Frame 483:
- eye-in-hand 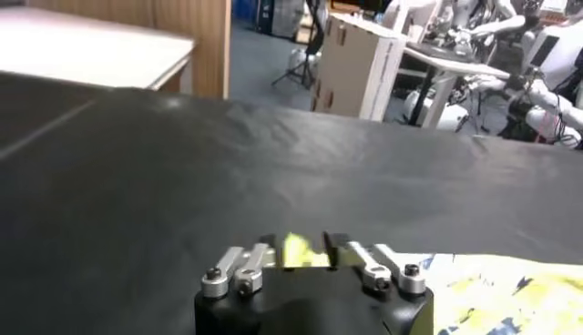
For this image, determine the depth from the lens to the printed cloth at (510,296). ~237 mm.
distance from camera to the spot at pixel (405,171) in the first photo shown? ~424 mm.
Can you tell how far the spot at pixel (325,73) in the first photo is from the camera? ~1631 mm.
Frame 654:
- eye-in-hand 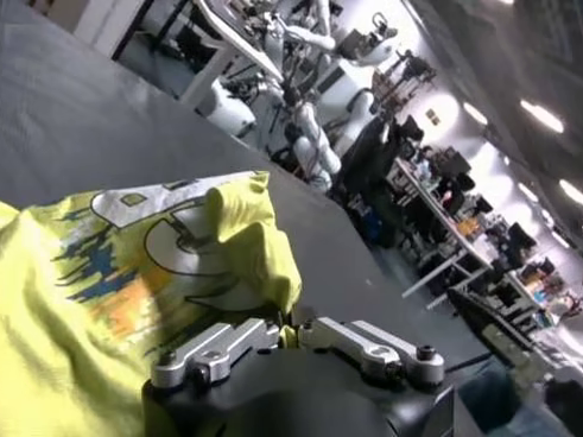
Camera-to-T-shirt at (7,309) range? ~191 mm.
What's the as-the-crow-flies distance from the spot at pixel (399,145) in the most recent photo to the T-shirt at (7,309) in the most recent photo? ~3497 mm.
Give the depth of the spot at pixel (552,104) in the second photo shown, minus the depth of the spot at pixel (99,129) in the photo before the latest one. 5164 mm.
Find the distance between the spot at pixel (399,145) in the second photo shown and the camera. ~3447 mm.
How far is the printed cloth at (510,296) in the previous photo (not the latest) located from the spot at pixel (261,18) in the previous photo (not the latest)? ~6764 mm.
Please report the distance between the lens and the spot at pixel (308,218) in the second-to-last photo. ~309 mm.
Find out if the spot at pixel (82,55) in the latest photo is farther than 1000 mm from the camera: Nope.
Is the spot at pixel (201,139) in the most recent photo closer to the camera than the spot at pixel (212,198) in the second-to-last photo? Nope.
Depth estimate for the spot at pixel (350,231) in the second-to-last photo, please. ~303 mm.
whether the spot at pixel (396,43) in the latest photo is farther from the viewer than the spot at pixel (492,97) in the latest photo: Nope.
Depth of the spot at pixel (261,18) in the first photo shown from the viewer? ~6146 mm.
